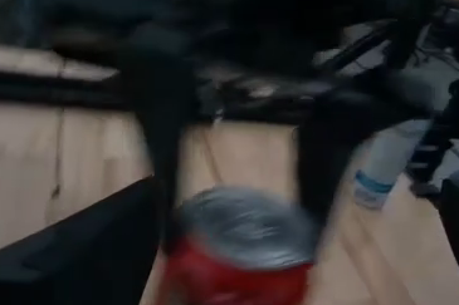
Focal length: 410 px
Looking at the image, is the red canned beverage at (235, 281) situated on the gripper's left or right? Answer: Left.
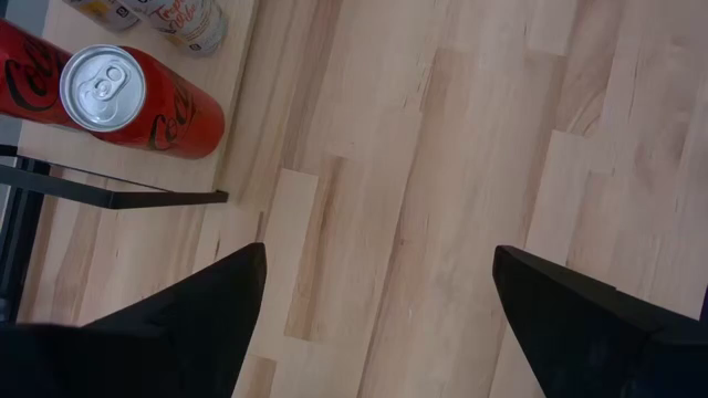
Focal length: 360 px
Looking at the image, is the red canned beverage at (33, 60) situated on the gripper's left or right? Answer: Left.
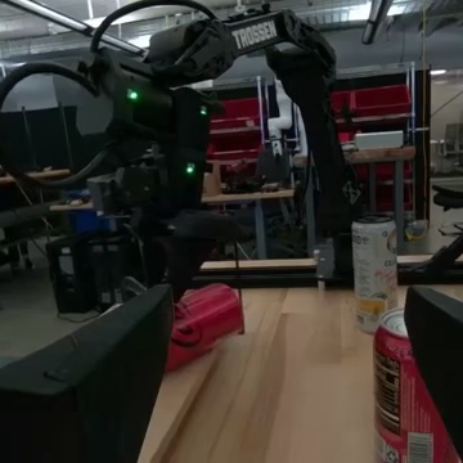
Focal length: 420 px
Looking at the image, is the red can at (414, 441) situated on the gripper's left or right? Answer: Right.
